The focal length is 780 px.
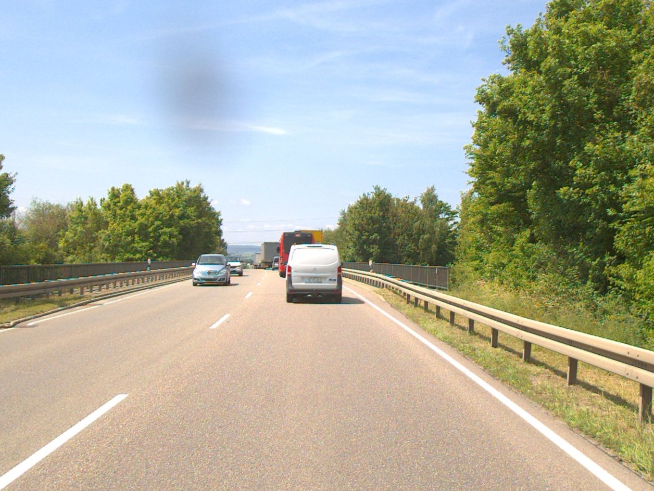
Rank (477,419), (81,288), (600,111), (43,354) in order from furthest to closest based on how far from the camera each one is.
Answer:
1. (81,288)
2. (600,111)
3. (43,354)
4. (477,419)

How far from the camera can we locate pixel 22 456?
5954mm

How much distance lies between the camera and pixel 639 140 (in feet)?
50.6

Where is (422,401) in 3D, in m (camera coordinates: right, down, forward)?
(1.02, 1.59, 8.27)

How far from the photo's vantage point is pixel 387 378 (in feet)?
32.2

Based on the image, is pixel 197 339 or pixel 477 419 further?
pixel 197 339

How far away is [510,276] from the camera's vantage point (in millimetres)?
25452

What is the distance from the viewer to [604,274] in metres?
17.2

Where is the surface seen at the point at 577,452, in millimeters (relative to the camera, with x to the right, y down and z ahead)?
(1998, 1573, 6147)

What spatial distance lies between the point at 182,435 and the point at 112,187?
72.9 metres

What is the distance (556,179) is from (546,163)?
1.06 meters

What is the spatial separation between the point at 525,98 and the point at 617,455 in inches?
455

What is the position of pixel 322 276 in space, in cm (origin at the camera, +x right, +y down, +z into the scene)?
(-13, 94, 2480)

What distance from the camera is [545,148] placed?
18492 millimetres

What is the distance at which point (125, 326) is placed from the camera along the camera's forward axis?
56.4ft

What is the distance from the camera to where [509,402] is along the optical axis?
27.1 ft

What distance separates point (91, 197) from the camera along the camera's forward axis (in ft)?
244

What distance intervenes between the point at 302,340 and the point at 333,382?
16.1ft

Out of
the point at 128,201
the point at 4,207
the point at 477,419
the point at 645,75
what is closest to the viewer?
the point at 477,419

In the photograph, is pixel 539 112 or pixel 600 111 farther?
pixel 539 112

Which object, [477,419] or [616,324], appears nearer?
[477,419]

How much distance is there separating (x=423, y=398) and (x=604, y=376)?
318 cm

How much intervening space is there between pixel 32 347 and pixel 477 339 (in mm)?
7782
